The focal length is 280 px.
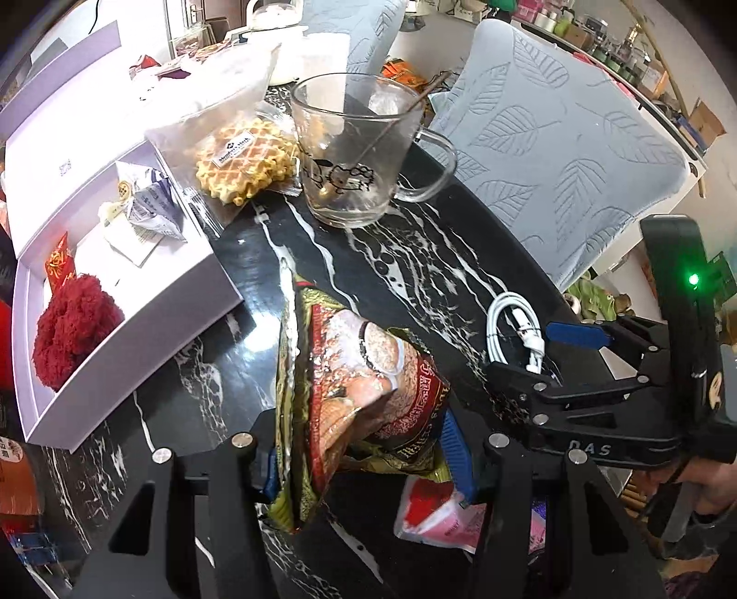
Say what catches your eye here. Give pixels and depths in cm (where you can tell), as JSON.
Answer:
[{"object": "crumpled wrapper", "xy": [147, 208], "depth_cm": 16.3}, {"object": "black marble table", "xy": [414, 258], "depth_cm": 22.3}, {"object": "pink packet", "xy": [437, 516], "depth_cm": 13.6}, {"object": "red fluffy ball", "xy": [73, 327]}]

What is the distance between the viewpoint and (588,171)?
0.295m

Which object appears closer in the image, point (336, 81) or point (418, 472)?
point (418, 472)

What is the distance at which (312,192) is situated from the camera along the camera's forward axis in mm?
196

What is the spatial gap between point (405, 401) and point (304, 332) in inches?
1.41

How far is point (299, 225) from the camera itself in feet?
0.739

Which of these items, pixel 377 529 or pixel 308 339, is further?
pixel 377 529

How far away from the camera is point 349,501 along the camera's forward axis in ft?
0.474

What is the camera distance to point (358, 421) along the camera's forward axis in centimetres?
7.4

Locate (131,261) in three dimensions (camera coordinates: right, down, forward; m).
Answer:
(-0.215, -0.046, 0.189)

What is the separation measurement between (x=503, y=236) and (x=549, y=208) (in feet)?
0.723

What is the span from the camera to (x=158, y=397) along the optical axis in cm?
15.4

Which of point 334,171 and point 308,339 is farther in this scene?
point 334,171

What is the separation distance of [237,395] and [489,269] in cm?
22.0

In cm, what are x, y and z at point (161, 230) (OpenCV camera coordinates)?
(-17.5, -6.9, 18.8)

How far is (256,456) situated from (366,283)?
15.4cm

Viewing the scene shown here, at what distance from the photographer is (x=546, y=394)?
0.117 meters

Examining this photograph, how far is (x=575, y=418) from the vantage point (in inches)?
3.80
